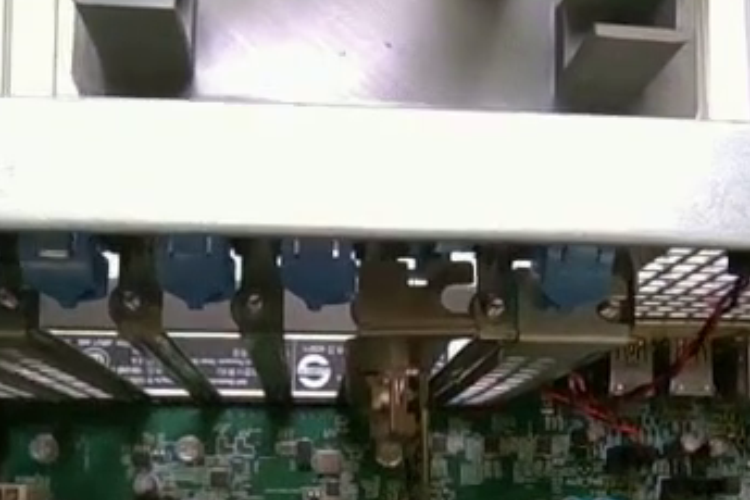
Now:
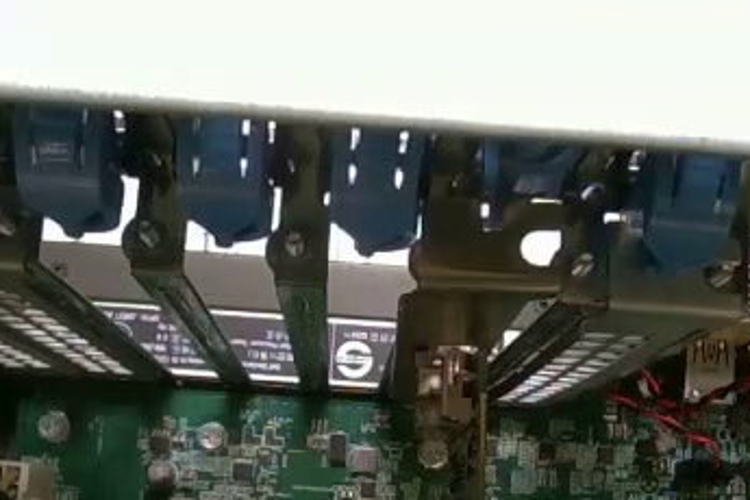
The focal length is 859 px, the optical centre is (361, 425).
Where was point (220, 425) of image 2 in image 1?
[195, 437]
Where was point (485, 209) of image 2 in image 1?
[412, 263]
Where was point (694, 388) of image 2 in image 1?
[619, 382]
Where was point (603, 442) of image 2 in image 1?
[541, 434]
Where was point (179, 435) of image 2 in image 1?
[158, 449]
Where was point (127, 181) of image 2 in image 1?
[110, 256]
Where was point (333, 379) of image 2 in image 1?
[296, 390]
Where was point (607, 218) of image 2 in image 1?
[515, 265]
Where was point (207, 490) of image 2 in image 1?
[187, 497]
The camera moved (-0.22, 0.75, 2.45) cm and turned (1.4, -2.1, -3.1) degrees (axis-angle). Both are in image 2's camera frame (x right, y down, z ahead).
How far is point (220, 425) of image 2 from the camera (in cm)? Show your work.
Match in image 1: (195, 437)
Lens distortion: small
Corrected for the turn = (195, 437) rotated by (-1.4, 2.1, 3.1) degrees = (226, 450)
Parallax in y = 450 - 425 = 25 px
Pixels from centre = 450 - 425 = 25 px
Depth = (focal length × move down - pixels from centre × move ahead) / parallax = (859 × 0.75 - 25 × 2.45) / 25 = (644.25 - 61.25) / 25 = 583 / 25 = 23.3 cm
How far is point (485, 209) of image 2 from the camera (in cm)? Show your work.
Match in image 1: (412, 263)
Lens distortion: small
Corrected for the turn = (412, 263) rotated by (-1.4, 2.1, 3.1) degrees = (452, 288)
Parallax in y = 288 - 209 = 79 px
Pixels from centre = 288 - 425 = -137 px
Depth = (focal length × move down - pixels from centre × move ahead) / parallax = (859 × 0.75 - (-137) × 2.45) / 79 = (644.25 - (-335.65)) / 79 = 979.9 / 79 = 12.4 cm
